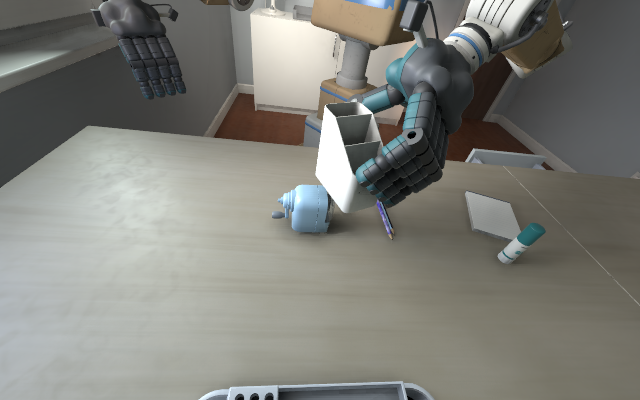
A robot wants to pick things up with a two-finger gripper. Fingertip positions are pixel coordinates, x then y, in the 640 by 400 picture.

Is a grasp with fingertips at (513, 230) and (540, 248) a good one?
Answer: Yes

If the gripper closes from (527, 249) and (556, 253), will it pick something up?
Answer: No

